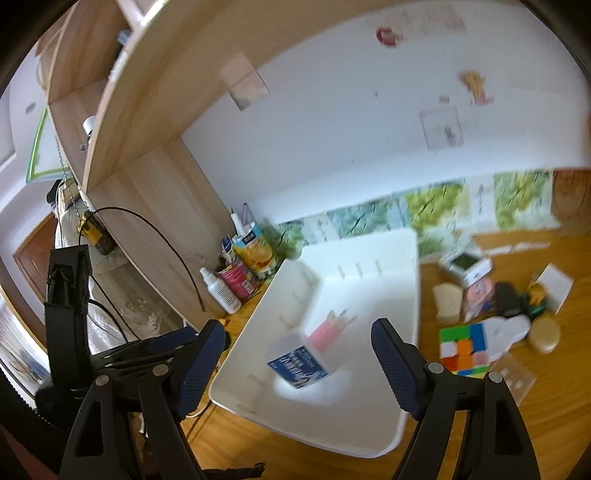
Please tell me the depth of the spot at (173, 280) as seen from the camera. No need to be exact.
=> around 51 centimeters
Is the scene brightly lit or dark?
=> Brightly lit
Measure the straight-line distance from the box near (297, 364) to the spot at (455, 113). No need to be exact.
=> around 47 centimeters
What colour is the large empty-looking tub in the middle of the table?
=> The large tub is white.
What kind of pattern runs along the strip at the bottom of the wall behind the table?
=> The strip has a repeating pattern of square, leafy green pictures.
